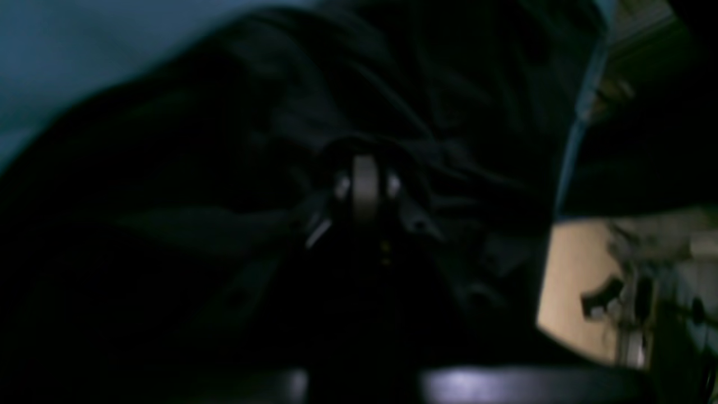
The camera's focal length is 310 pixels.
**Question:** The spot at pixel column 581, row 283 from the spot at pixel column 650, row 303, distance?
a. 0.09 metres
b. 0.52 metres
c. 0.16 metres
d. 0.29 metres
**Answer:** b.

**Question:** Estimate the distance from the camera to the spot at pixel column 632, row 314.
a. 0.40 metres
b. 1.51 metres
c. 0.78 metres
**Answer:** b.

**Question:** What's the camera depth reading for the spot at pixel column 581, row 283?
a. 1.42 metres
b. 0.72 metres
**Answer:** a.

